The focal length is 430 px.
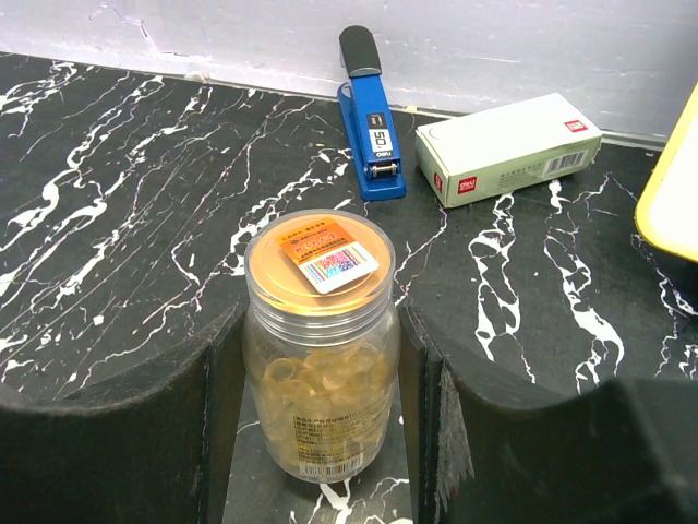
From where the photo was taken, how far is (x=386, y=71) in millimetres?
388

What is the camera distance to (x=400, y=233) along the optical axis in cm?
28.8

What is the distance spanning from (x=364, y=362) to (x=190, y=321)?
16.5cm

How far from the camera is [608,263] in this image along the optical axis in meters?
0.27

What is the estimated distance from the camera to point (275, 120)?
0.37 metres

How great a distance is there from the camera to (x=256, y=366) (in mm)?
124

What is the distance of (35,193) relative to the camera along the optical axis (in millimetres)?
327

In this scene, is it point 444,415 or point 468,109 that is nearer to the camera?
point 444,415

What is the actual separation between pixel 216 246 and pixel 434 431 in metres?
0.22

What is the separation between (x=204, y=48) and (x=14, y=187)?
0.716 feet

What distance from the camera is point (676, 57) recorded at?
0.32 m

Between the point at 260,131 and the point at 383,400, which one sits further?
the point at 260,131

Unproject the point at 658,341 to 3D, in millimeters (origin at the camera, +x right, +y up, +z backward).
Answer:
(169, -41, -232)

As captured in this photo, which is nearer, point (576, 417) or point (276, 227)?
point (576, 417)

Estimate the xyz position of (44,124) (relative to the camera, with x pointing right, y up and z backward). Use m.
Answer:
(-0.276, 0.127, -0.383)

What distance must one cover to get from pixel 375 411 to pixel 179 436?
7.0cm

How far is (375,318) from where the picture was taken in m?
0.11

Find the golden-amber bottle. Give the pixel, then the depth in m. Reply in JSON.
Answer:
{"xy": [322, 360], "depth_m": 0.115}
